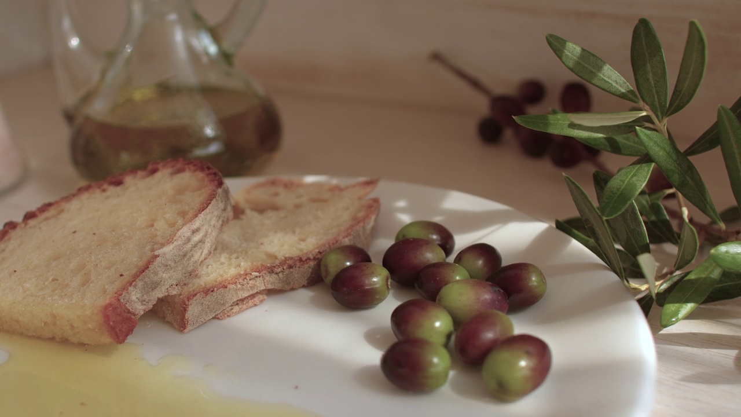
Query: depth from camera for the slice of bread seen at (x=273, y=245)
Answer in meters.
Result: 0.344 meters
Query: Can I get the width of the purple olive seen at (x=516, y=366)? Answer in meters.
Result: 0.017 meters
Query: What is the maximum extent of the olive with green and red skin seen at (x=471, y=299)? Answer in meters.
Result: 0.022 meters
Query: Let me know the length of the olive oil in carafe seen at (x=177, y=131). Answer in meters.
Result: 0.091 meters
Query: In this picture, how far from the camera is the olive with green and red skin seen at (x=471, y=299)? Answer in meters.
Result: 0.302 meters
